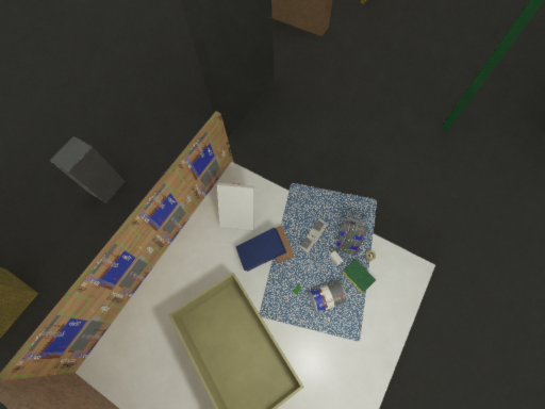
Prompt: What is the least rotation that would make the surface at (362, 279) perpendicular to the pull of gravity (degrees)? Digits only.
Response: 1

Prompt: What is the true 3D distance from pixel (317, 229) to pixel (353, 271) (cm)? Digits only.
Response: 19

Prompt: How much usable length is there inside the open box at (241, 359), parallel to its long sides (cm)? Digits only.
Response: 37

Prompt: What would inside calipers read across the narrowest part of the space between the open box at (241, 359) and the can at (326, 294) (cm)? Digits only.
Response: 16

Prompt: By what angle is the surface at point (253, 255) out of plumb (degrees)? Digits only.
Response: 73

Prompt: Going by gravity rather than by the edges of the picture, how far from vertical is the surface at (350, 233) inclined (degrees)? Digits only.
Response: 17

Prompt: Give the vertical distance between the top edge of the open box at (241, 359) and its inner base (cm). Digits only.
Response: 10

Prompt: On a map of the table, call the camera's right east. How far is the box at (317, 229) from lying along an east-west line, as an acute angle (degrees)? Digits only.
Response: 54

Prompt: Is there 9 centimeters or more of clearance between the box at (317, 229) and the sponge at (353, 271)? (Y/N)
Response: Y.

